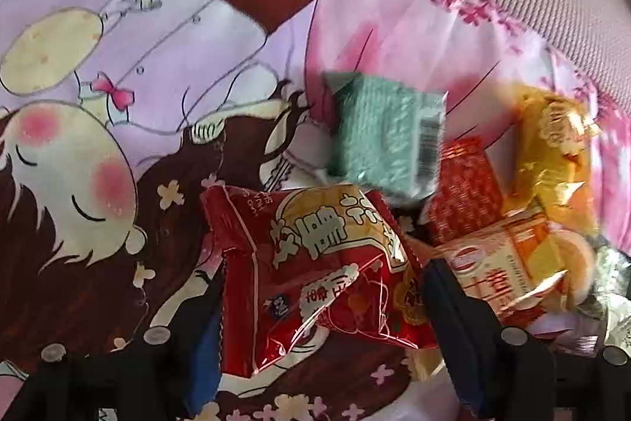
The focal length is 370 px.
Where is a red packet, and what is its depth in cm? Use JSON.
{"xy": [295, 247], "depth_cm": 9.8}
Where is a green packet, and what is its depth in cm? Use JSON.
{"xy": [387, 142], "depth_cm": 16.5}
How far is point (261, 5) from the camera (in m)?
0.20
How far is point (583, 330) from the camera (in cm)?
18.3
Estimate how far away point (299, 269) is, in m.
0.09
